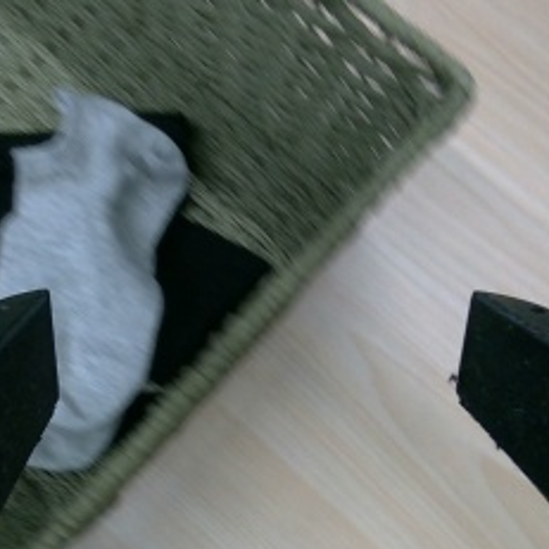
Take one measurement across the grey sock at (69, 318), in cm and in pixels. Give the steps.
Actual size ≈ 16.2 cm
Edge pixels: (39, 467), (113, 104)
Size in the image = √((113 - 39)² + (467 - 104)²) = 370 px
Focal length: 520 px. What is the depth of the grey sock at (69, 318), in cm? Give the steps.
Depth = focal length · actual size / size in the image = 520 · 16.2 / 370 = 22.8 cm
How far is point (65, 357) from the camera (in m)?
0.220
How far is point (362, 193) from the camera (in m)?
0.146
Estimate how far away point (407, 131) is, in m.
0.185
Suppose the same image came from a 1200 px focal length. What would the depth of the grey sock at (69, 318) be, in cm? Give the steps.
Depth = focal length · actual size / size in the image = 1200 · 16.2 / 370 = 52.5 cm
